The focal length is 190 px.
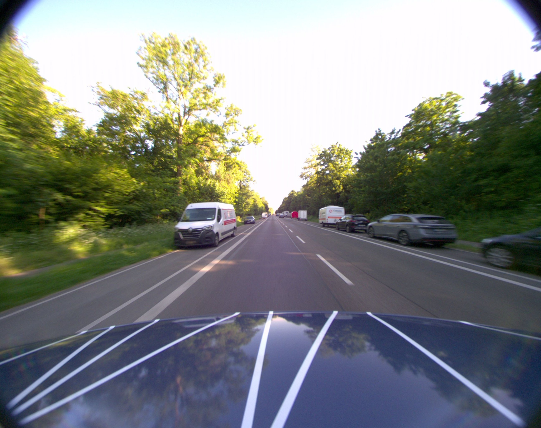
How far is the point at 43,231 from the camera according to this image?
9167 mm

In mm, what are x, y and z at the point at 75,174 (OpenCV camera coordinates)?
(-10570, -2247, 10237)

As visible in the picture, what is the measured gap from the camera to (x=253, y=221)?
33.2 m

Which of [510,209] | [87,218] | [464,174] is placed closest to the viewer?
[87,218]

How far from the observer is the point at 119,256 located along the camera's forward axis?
7319 millimetres

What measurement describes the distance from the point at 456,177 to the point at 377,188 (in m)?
8.86

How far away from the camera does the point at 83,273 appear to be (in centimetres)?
567

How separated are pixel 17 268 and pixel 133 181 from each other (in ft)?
27.2

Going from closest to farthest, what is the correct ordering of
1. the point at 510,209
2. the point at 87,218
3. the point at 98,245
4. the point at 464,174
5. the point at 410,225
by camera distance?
1. the point at 410,225
2. the point at 98,245
3. the point at 87,218
4. the point at 510,209
5. the point at 464,174

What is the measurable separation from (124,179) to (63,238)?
17.9 feet

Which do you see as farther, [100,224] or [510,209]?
[510,209]

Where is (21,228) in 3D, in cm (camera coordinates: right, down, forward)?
(-1237, 59, 939)

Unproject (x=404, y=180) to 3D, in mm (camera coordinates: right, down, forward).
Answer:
(16714, -4532, 23885)

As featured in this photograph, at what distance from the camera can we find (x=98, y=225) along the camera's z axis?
11070 millimetres

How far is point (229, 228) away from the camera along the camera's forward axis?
40.5 feet

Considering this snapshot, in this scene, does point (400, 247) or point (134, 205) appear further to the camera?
point (134, 205)

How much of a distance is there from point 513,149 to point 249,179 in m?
59.6

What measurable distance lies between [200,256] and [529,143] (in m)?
19.6

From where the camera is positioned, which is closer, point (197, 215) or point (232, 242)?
point (197, 215)

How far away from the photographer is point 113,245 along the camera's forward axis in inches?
410

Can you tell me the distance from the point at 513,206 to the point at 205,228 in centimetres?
1901

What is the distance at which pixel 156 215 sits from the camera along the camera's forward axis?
1790 centimetres

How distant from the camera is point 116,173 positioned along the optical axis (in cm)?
1252
